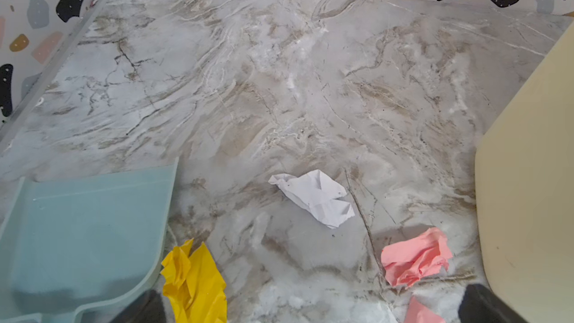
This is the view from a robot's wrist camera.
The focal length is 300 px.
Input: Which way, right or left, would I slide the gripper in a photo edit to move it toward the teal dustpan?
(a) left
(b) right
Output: a
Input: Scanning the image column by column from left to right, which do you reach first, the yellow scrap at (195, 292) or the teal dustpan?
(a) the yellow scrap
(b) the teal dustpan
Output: b
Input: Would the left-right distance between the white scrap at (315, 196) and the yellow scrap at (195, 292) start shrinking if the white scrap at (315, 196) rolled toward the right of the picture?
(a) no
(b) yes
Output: a
